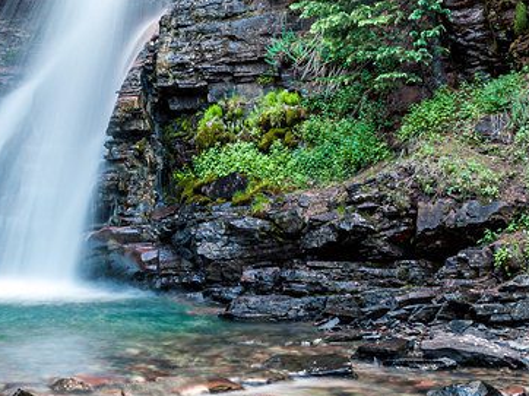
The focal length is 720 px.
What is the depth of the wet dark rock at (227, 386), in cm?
621.9
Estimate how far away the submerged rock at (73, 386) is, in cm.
620.3
